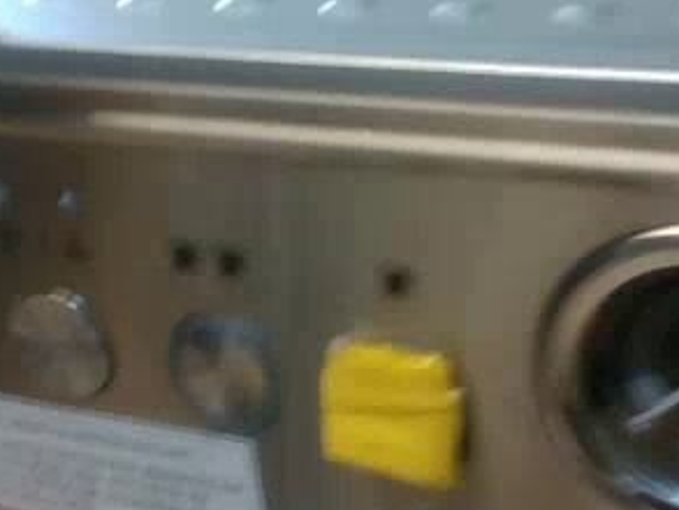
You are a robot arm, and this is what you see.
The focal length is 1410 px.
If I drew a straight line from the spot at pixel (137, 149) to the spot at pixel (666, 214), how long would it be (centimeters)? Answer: Roughly 7.8 centimeters in a straight line.
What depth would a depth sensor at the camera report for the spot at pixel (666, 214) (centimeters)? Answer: 17.8 centimeters from the camera.
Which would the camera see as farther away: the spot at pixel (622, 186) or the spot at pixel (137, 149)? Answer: The spot at pixel (137, 149), it's more distant.
